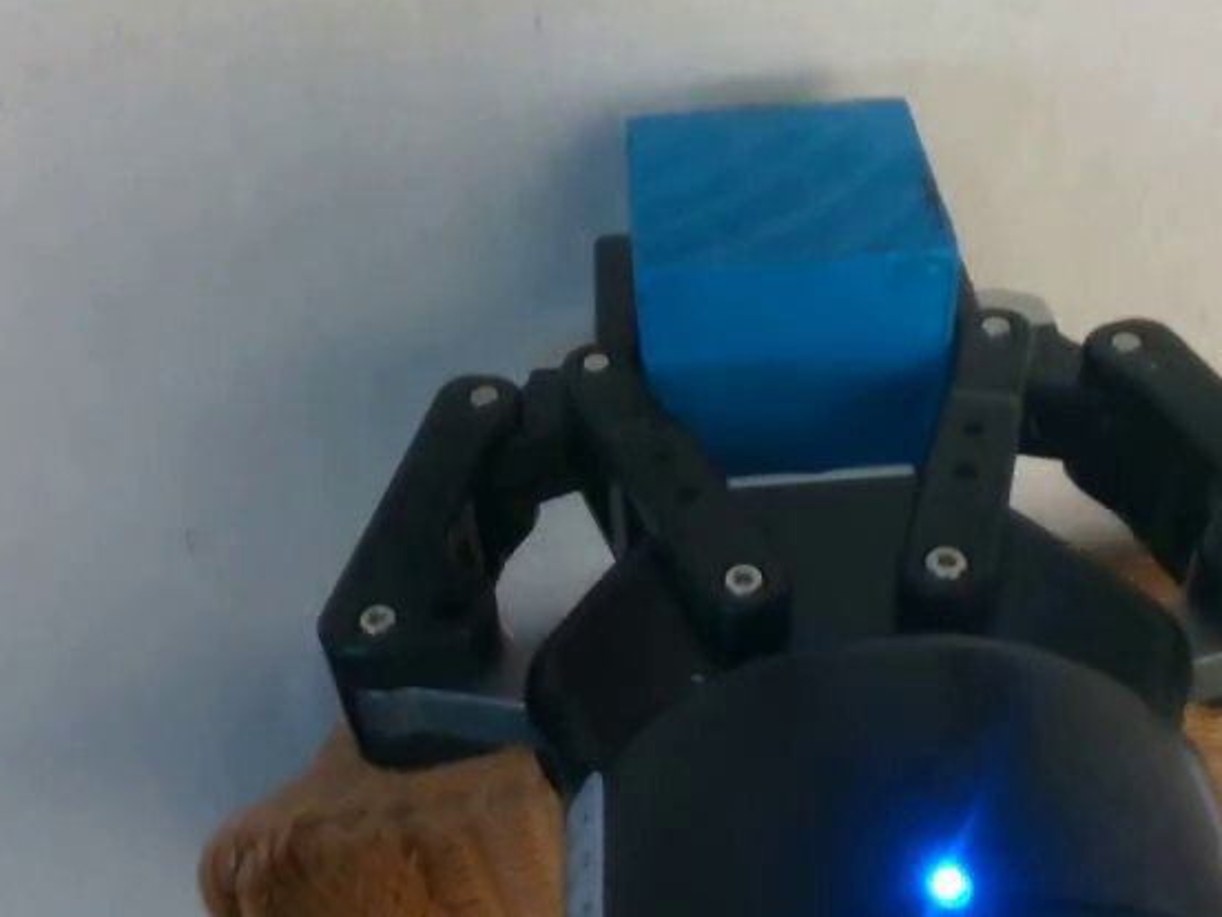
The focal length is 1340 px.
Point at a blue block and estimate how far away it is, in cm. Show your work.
Pixel: (798, 271)
Opposite edges: (636, 299), (958, 277)
Span in the image = √((958 − 636)² + (299 − 277)²) = 323 px
Actual span ≈ 4.2 cm
Depth = focal length × actual span / span in the image = 1340 × 4.2 / 323 = 17.4 cm
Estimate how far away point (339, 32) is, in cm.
24.6
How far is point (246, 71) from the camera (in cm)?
25.0
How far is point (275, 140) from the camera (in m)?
0.259
